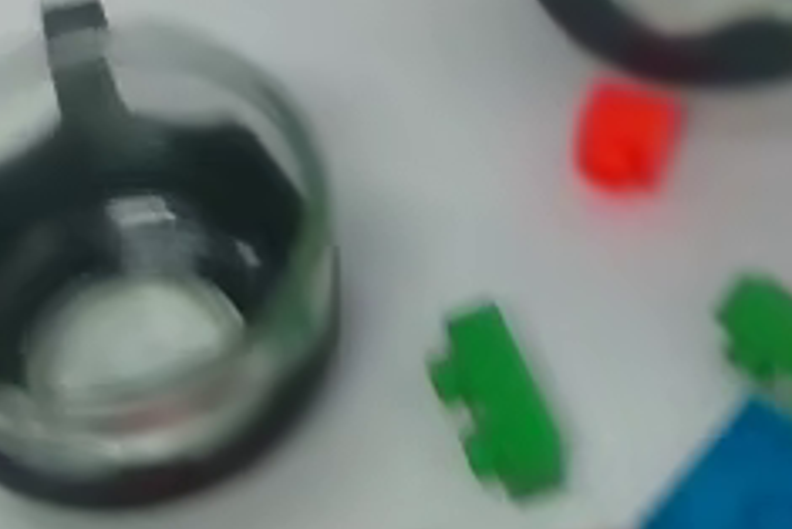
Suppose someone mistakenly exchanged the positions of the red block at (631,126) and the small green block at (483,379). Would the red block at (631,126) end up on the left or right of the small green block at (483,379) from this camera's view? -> left
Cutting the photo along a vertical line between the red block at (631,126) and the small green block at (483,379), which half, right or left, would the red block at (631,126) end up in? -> right
